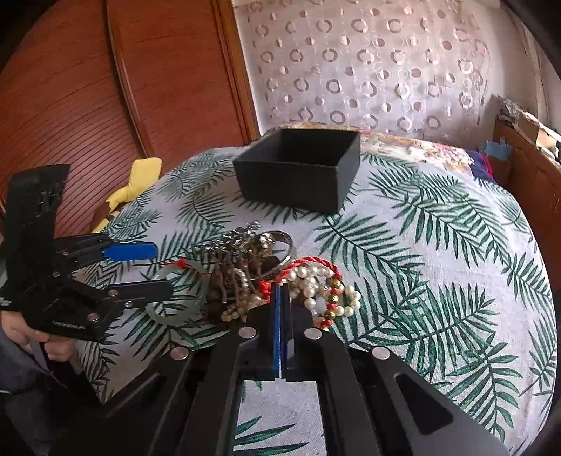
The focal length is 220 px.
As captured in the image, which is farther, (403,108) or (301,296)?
(403,108)

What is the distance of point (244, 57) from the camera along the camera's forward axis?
1671 millimetres

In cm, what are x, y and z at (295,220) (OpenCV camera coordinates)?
(1.7, -1.8, 23.0)

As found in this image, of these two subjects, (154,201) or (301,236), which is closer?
(301,236)

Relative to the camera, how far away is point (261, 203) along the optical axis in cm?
26.5

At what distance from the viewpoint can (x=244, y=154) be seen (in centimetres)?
25.4

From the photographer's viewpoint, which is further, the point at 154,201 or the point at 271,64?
the point at 271,64

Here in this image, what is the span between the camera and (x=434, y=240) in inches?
6.79

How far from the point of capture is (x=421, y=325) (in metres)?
0.121

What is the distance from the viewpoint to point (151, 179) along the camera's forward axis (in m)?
0.605

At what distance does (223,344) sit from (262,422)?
0.257 ft

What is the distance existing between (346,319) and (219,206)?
21.3 cm

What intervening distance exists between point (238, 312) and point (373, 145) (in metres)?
1.207

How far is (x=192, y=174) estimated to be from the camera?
15.37 inches

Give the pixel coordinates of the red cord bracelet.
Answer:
(316,261)

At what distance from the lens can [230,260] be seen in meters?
0.174

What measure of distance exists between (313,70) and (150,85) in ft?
5.083

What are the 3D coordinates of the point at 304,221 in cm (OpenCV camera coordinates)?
(2.6, -1.6, 22.6)
